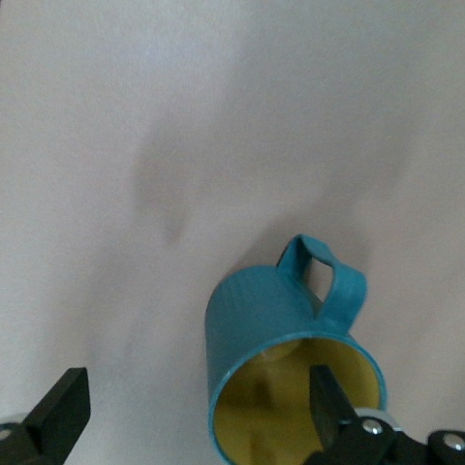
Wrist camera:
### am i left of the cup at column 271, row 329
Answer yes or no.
yes

